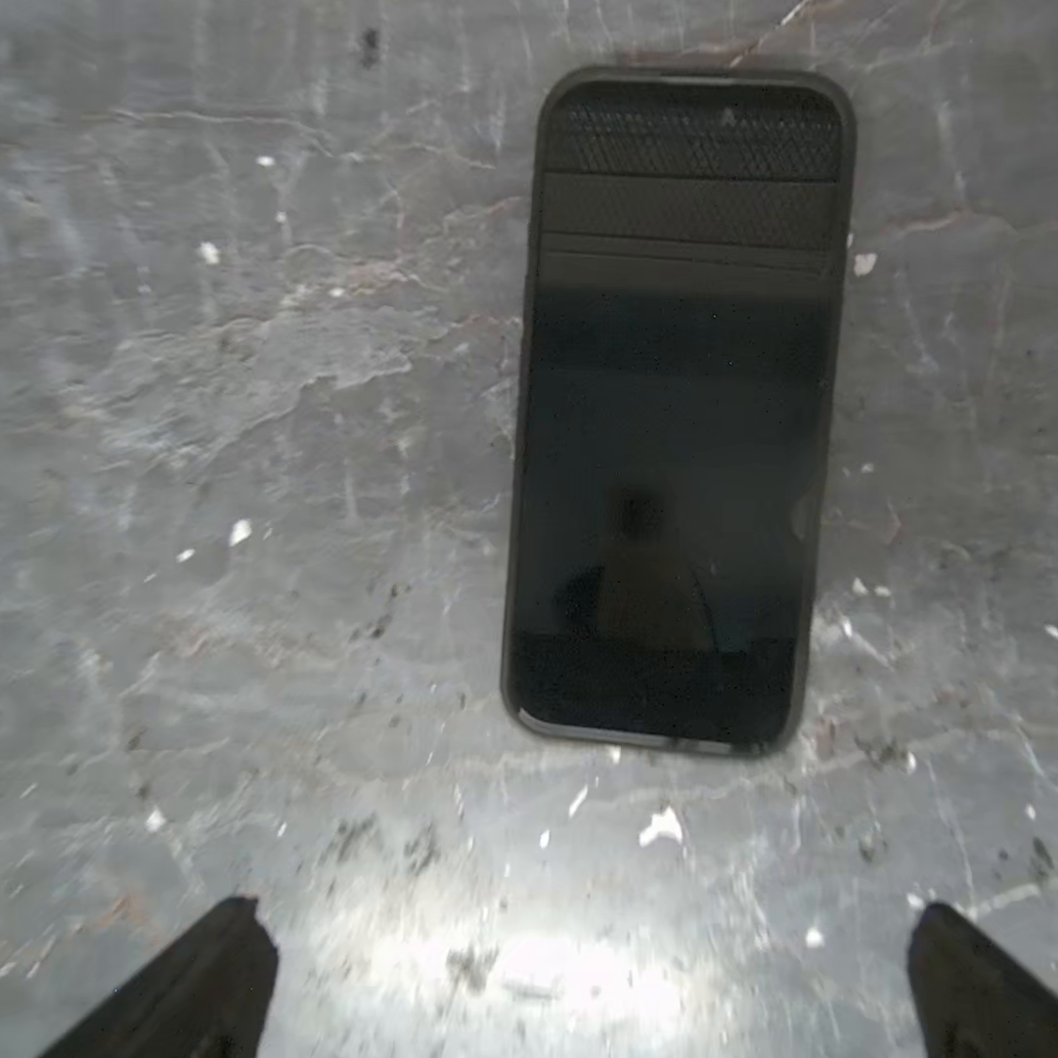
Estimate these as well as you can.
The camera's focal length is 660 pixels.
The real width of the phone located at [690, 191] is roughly 8 cm.
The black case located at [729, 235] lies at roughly 16 cm from the camera.
